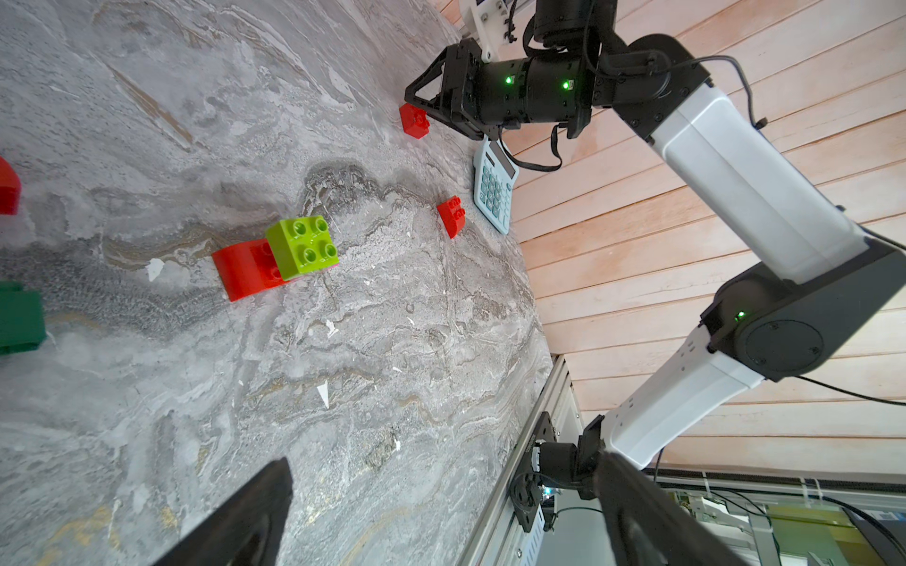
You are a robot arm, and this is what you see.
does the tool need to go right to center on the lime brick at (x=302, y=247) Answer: nope
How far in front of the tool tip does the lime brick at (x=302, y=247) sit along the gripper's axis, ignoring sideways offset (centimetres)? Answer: 12.0 cm
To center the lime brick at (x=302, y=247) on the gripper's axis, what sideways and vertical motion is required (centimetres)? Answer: 8.6 cm left, then 2.2 cm up
